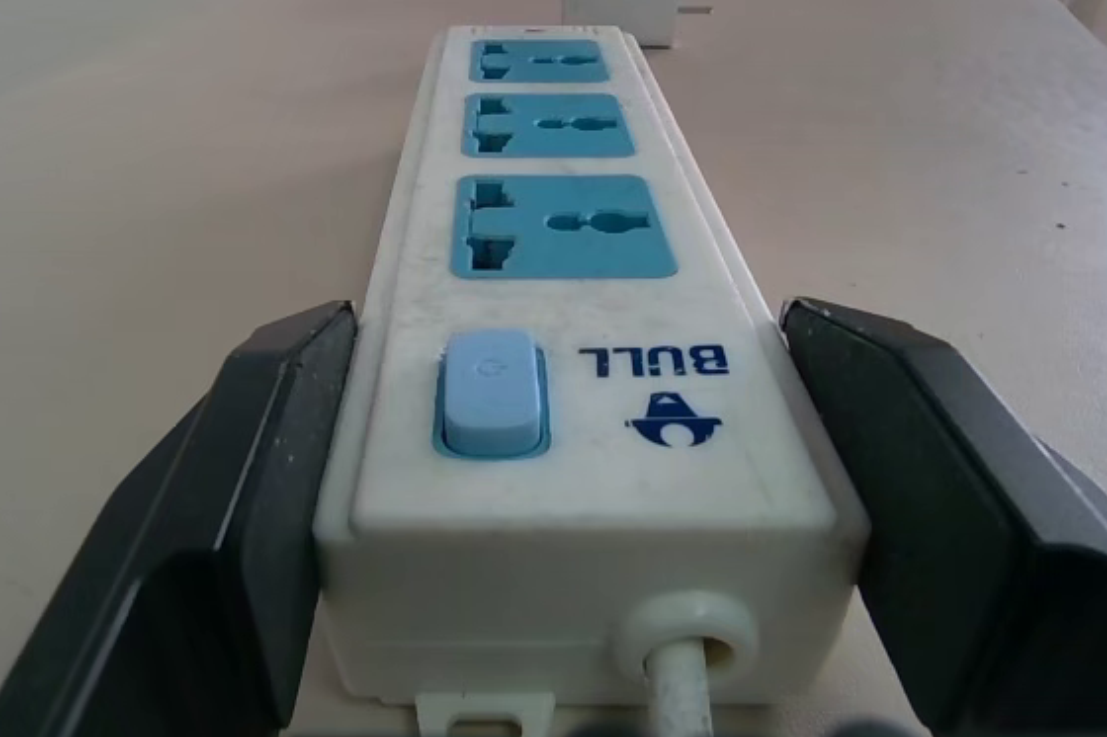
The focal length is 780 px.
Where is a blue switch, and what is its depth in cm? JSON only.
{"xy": [495, 366], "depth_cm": 8.9}
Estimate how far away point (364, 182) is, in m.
0.21
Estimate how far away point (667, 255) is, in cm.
11.9
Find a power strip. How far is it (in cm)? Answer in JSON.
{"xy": [586, 477], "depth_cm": 8.0}
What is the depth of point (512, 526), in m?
0.08
